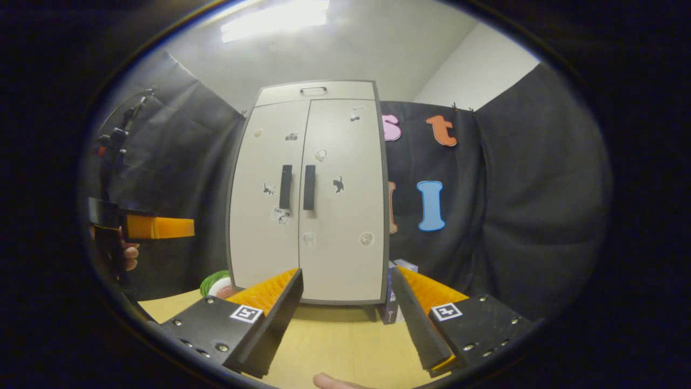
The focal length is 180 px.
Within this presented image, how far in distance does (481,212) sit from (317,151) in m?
1.014

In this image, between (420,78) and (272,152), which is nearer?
(272,152)

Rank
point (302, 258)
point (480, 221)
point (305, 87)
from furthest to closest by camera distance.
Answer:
1. point (480, 221)
2. point (305, 87)
3. point (302, 258)

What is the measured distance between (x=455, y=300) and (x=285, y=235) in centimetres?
46.8

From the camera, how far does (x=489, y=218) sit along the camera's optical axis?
78.9cm

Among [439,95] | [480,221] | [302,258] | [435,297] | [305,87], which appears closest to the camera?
[435,297]

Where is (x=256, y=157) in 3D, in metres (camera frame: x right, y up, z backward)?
(-0.304, 0.157, -0.513)

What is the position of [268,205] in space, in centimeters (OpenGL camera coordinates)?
(-23.7, -2.3, -48.6)

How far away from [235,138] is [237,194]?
773 mm

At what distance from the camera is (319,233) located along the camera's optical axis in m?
0.474

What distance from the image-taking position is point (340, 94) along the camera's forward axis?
59.1cm

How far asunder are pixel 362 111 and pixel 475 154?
0.835 metres

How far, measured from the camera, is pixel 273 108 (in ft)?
1.838

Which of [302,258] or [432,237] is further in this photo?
[432,237]

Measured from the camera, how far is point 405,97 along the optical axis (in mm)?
2058

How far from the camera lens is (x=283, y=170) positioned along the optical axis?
1.597ft

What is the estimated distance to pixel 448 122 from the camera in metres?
0.951

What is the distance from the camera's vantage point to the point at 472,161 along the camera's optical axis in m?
0.867

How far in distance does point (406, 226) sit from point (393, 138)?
0.599 metres

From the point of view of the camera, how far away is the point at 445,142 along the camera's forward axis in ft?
3.039

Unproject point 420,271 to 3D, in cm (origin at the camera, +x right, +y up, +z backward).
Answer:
(42.5, -47.5, -84.5)

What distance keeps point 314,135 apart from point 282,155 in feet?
0.429

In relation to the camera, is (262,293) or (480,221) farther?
(480,221)
